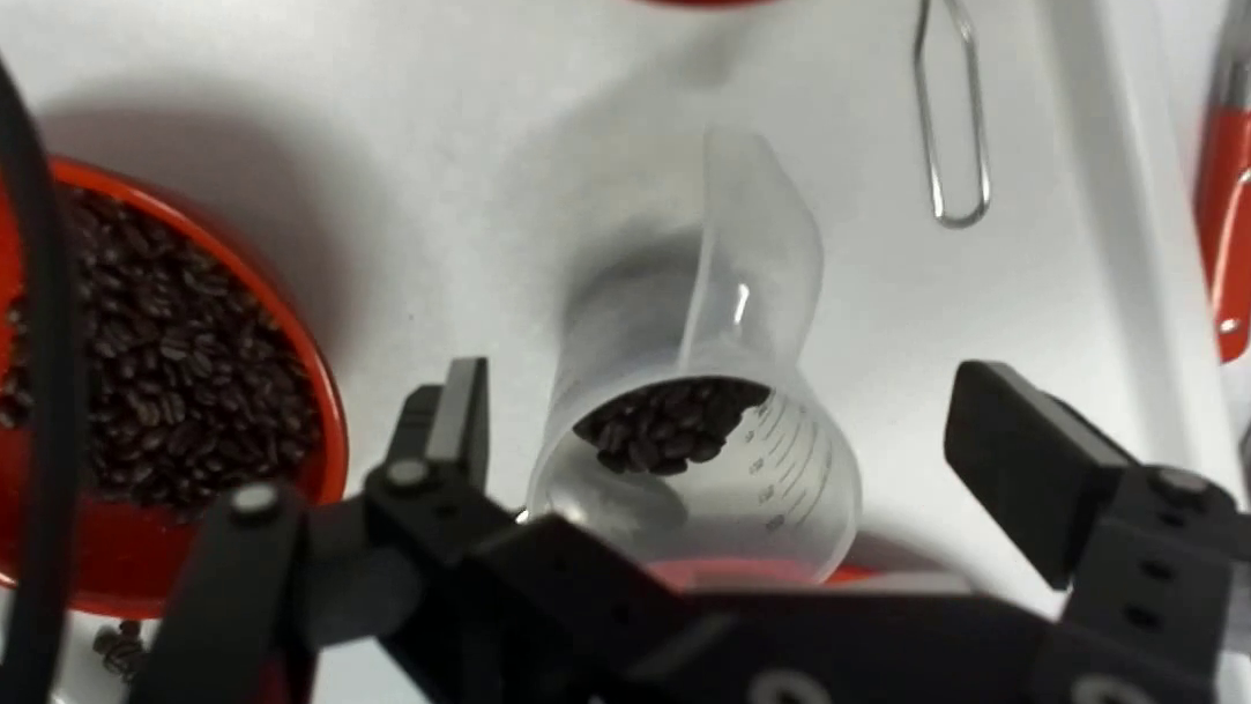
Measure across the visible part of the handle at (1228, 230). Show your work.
Physical size ≈ 6.8 cm
Endpoints: (1217, 330), (1243, 111)
Apparent size = √((1243 − 1217)² + (330 − 111)²) = 221 px
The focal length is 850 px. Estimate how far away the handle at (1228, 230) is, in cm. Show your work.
Depth = focal length × physical size ÷ apparent size = 850 × 6.8 ÷ 221 = 26.2 cm
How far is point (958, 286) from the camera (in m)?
0.28
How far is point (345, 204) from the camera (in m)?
0.27
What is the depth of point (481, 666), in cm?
9.8
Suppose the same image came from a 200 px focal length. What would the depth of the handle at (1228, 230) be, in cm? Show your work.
Depth = focal length × physical size ÷ apparent size = 200 × 6.8 ÷ 221 = 6.2 cm
